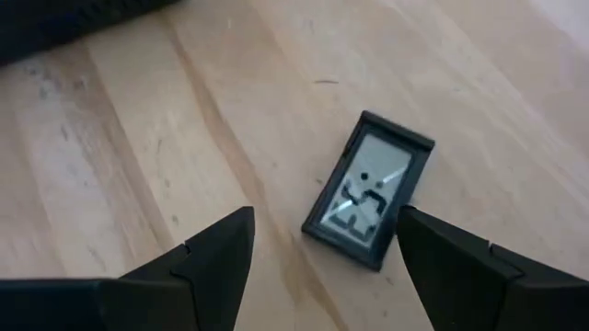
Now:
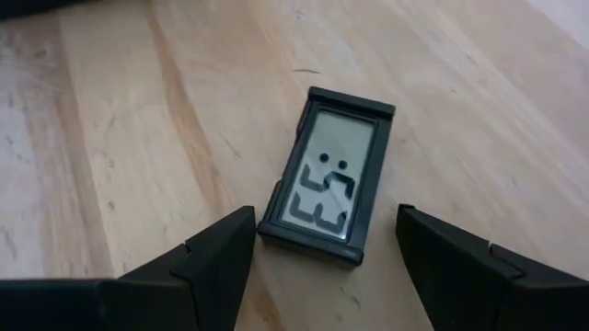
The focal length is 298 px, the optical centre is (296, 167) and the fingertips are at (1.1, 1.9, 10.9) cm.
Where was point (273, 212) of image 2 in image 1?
[315, 216]
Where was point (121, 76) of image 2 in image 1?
[158, 100]
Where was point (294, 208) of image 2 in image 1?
[333, 215]
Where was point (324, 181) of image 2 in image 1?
[361, 196]
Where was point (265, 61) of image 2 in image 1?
[286, 74]
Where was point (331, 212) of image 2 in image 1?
[362, 224]
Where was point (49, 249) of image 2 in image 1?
[131, 264]
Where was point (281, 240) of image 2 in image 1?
[320, 239]
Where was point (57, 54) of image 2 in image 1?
[95, 84]
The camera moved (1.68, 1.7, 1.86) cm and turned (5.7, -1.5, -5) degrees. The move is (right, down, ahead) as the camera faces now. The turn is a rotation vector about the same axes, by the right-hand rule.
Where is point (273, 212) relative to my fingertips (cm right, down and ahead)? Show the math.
In image 1: (315, 216)
Lens distortion: small
Without the rotation = (315, 216) rotated by (-5.7, 1.5, 5) degrees = (318, 249)
Shift in x = 318 - 273 = 45 px
Pixels from centre = 318 - 296 = 22 px
Depth = (focal length * move right - pixels from centre * move ahead) / shift = (298 * 1.68 - 22 * 1.86) / 45 = (500.64 - 40.92) / 45 = 459.72 / 45 = 10.2 cm
Right of the camera = (x - centre x) * depth / focal length = (273 - 296) * 10.2 / 298 = -0.8 cm
Down from the camera = (y - centre y) * depth / focal length = (212 - 167) * 10.2 / 298 = 1.5 cm
From the fingertips = (right, down, depth) - fingertips = (-0.8, 1.5, 10.2) - (1.1, 1.9, 10.9) = (-1.9, -0.4, -0.7) cm
Between the fingers? yes
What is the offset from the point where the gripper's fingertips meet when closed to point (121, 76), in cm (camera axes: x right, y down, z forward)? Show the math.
In image 1: (158, 100)
Lens distortion: small
Without the rotation = (158, 100) rotated by (-5.7, 1.5, 5) degrees = (175, 120)
Shift in x = 175 - 121 = 54 px
Pixels from centre = 175 - 296 = -121 px
Depth = (focal length * move right - pixels from centre * move ahead) / shift = (298 * 1.68 - (-121) * 1.86) / 54 = (500.64 - (-225.06)) / 54 = 725.7 / 54 = 13.4 cm
Right of the camera = (x - centre x) * depth / focal length = (121 - 296) * 13.4 / 298 = -7.9 cm
Down from the camera = (y - centre y) * depth / focal length = (76 - 167) * 13.4 / 298 = -4.1 cm
From the fingertips = (right, down, depth) - fingertips = (-7.9, -4.1, 13.4) - (1.1, 1.9, 10.9) = (-9.0, -6.0, 2.5) cm
Between the fingers? no
